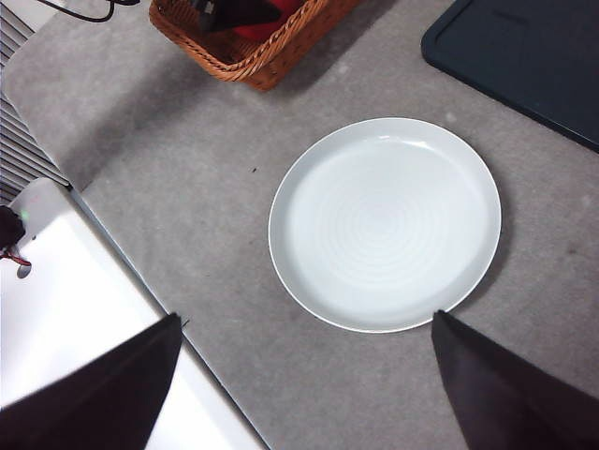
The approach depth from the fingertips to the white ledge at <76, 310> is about 0.265 meters.
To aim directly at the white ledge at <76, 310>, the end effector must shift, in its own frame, down.
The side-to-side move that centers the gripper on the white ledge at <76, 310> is 0.234 meters left.
